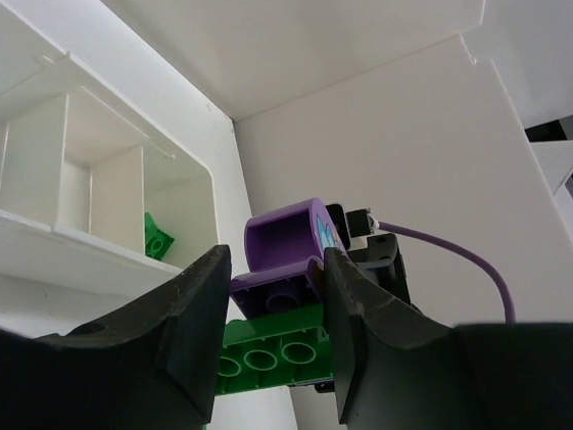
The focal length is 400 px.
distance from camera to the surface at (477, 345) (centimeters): 3.4
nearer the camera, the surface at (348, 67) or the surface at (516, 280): surface at (516, 280)
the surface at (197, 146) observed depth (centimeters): 67.1
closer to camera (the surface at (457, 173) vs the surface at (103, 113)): surface at (103, 113)
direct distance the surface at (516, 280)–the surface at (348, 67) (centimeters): 51.8
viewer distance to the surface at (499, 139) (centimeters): 72.9
